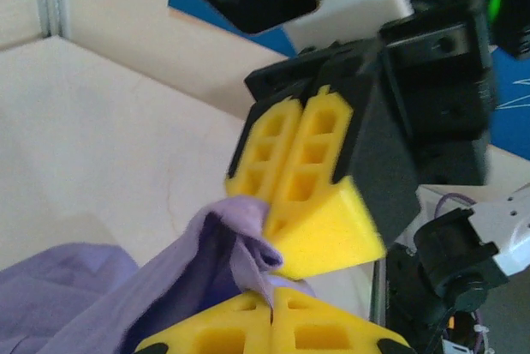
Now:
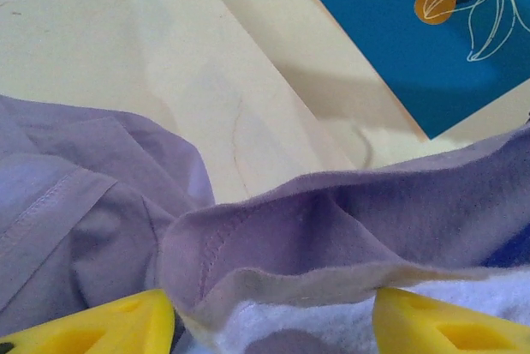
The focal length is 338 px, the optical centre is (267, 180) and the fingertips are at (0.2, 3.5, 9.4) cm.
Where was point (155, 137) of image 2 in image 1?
[79, 258]
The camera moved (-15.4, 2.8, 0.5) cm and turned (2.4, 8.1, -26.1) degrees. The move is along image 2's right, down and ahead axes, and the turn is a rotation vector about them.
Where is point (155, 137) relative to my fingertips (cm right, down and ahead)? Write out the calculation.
Match in image 1: (79, 258)
Lens distortion: small
With the camera's turn undone = (79, 258) rotated by (-2.4, -8.1, 26.1) degrees = (-10, 169)
Parallax in x = -10 - 155 = -165 px
Pixels from centre = -10 - 267 = -277 px
Depth = (focal length * move right - pixels from centre * move ahead) / parallax = (338 * (-15.4) - (-277) * 0.5) / (-165) = (-5205.2 - (-138.5)) / (-165) = -5066.7 / (-165) = 30.7 cm
Right of the camera = (x - centre x) * depth / focal length = (155 - 267) * 30.7 / 338 = -10.2 cm
Down from the camera = (y - centre y) * depth / focal length = (137 - 180) * 30.7 / 338 = -3.9 cm
From the fingertips = (right, down, depth) - fingertips = (-10.2, -3.9, 30.7) - (0.2, 3.5, 9.4) = (-10.4, -7.4, 21.3) cm
Would the fingertips close on that exact spot? no
